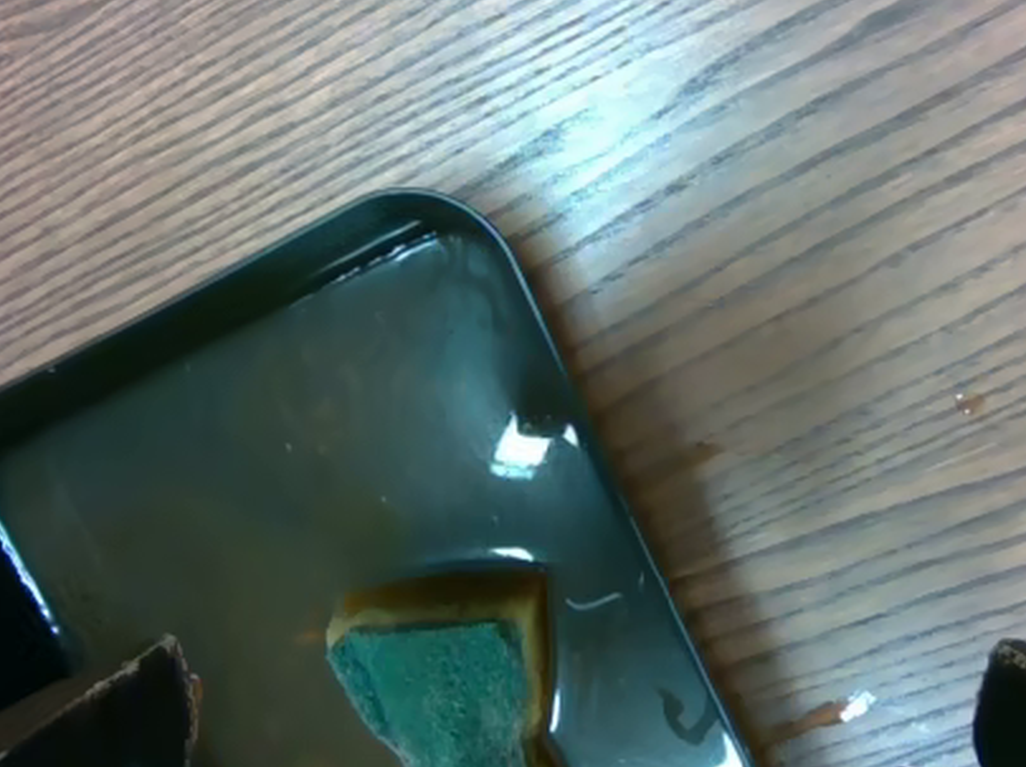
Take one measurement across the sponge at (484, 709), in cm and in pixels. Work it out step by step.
Actual size ≈ 4.5 cm
Edges: (373, 730), (550, 698)
Size in the image = √((550 − 373)² + (730 − 698)²) = 180 px
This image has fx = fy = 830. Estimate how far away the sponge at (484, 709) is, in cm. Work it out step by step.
Depth = focal length × actual size / size in the image = 830 × 4.5 / 180 = 20.8 cm
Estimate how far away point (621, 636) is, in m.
0.224
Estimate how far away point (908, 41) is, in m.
0.191
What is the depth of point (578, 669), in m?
0.227
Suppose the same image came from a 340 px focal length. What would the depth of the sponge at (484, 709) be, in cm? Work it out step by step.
Depth = focal length × actual size / size in the image = 340 × 4.5 / 180 = 8.5 cm
